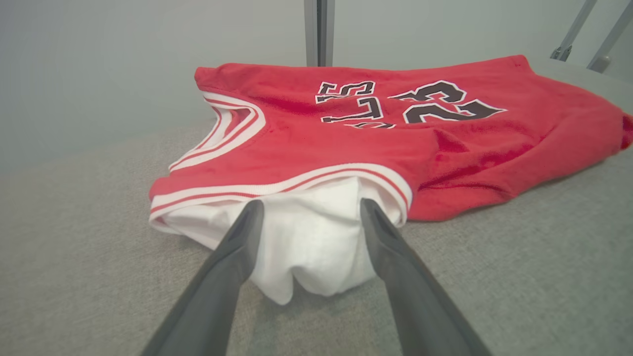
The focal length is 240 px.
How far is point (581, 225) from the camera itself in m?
0.154

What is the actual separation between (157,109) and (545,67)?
71.4 cm

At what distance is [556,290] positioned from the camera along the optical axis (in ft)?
0.410

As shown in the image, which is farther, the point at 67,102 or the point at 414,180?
the point at 67,102

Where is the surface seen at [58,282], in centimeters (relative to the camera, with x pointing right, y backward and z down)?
(-15.0, -13.2, 5.5)

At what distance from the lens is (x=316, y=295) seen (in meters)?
0.125

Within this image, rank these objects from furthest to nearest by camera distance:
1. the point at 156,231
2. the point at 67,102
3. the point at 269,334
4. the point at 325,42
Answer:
the point at 325,42 > the point at 67,102 > the point at 156,231 > the point at 269,334

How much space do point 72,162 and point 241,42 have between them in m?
0.362

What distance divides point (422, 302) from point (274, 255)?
0.204 ft

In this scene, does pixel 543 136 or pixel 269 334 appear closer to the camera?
pixel 269 334

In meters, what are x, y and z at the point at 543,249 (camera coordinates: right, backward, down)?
(0.138, -0.141, 0.037)

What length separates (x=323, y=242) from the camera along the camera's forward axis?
0.106m

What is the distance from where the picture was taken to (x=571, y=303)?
12.1cm

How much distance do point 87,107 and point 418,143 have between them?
55.8cm

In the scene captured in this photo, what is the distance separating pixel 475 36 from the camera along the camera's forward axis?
2.196 feet

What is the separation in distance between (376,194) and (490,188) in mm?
88

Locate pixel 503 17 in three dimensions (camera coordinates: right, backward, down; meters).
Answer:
(0.536, -0.658, -0.490)

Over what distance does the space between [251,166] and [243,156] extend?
0.81 inches

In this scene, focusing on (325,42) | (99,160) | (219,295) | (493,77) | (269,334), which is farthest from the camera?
(325,42)

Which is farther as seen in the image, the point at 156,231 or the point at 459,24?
the point at 459,24

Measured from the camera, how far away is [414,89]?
270 millimetres

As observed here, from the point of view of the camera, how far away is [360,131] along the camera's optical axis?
19.2 centimetres

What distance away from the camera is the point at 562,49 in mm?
822
